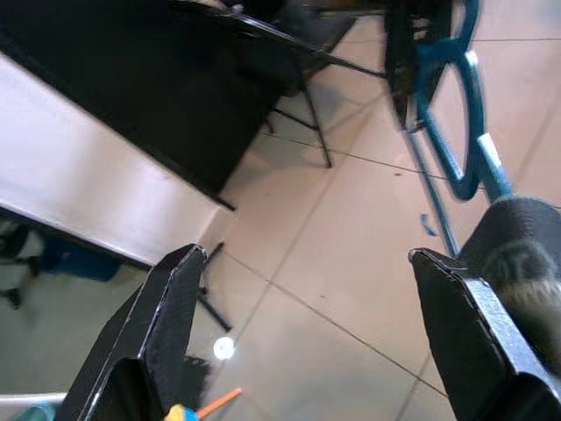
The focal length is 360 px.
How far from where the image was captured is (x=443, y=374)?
8.3 centimetres

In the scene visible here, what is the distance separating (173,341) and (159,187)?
113.6 cm

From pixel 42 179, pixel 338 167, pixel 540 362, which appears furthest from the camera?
pixel 338 167

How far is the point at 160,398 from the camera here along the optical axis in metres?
0.071

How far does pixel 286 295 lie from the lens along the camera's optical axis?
3.747 feet

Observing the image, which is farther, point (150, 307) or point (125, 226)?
point (125, 226)

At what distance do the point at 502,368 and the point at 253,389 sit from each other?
111.7 cm

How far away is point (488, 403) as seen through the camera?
69 millimetres

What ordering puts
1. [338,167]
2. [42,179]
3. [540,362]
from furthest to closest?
[338,167]
[42,179]
[540,362]

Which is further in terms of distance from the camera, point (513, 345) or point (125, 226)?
point (125, 226)

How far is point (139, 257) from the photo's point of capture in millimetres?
1165

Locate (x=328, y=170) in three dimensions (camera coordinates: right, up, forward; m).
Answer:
(0.170, 0.137, 1.293)

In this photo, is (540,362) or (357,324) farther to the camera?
(357,324)

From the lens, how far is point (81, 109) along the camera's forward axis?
0.959m

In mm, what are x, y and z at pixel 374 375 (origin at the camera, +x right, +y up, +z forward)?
(247, -442, 934)

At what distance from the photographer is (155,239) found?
1.188m

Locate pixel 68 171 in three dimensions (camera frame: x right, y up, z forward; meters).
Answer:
(-0.579, 0.100, 0.971)

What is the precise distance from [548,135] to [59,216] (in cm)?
137.6

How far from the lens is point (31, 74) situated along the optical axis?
0.884 meters

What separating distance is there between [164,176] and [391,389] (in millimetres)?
902

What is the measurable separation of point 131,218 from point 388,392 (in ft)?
2.914

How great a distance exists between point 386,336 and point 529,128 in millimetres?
723

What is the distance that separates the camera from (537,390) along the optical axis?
6.3cm
